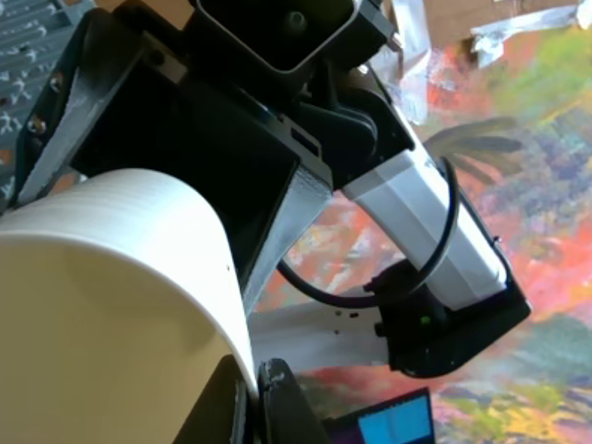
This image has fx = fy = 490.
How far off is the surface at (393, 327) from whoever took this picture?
0.436m

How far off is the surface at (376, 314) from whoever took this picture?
0.446m

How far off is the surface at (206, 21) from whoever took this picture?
0.166m

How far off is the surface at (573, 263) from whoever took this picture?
1.342m

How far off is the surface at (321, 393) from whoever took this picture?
1.495m

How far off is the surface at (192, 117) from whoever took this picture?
0.177m

